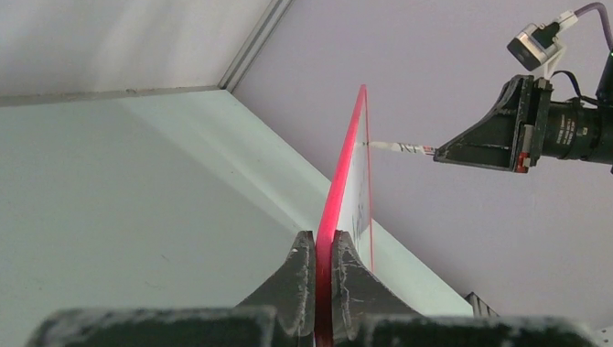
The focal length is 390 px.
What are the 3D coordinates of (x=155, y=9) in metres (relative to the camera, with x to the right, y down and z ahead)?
(-0.210, -0.228, 0.571)

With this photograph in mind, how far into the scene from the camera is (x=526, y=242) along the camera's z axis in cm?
79.1

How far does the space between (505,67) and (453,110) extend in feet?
0.40

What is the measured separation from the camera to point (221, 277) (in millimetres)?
441

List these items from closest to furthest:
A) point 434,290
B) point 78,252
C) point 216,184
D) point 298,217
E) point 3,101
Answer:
point 78,252 → point 3,101 → point 216,184 → point 298,217 → point 434,290

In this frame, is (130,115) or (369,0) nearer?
(130,115)

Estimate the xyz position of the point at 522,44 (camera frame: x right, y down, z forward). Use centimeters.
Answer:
(23.3, -13.9, 41.2)

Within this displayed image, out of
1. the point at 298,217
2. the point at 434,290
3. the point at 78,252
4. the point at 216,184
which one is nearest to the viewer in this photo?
the point at 78,252

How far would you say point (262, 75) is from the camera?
2.917 ft

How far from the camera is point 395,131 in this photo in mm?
827

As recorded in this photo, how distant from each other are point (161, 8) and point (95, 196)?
0.994ft

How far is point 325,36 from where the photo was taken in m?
0.83

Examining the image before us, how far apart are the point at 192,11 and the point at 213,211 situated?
1.090 ft

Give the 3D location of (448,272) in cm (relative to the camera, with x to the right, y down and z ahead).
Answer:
(31.9, 22.1, 85.2)

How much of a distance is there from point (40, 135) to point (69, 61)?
119mm

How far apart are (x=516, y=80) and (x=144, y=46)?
1.684 ft

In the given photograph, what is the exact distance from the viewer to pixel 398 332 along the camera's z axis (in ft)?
0.11

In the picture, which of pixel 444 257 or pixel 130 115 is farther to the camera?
pixel 444 257

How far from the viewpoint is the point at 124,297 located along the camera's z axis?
1.161 ft

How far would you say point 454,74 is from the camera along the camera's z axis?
0.77m

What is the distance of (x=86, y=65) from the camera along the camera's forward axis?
54.4cm

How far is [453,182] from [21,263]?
73.0 centimetres

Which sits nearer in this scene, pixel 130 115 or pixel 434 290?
pixel 130 115
